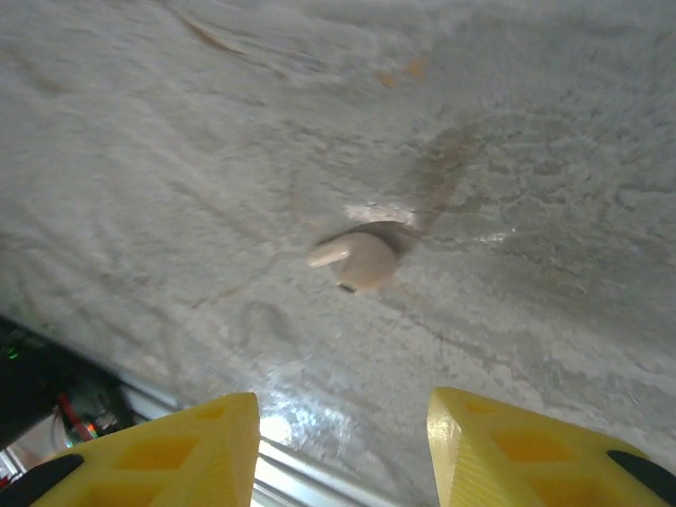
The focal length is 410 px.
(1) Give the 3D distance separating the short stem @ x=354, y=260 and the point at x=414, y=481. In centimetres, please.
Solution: 10.3
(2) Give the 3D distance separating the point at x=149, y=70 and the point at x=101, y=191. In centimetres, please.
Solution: 7.2
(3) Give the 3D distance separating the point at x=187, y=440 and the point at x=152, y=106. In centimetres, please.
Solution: 11.7
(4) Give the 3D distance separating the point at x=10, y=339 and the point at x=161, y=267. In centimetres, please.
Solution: 24.1
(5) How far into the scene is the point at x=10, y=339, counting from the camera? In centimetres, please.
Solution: 32.9
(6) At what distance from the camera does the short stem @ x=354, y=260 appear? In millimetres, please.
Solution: 124
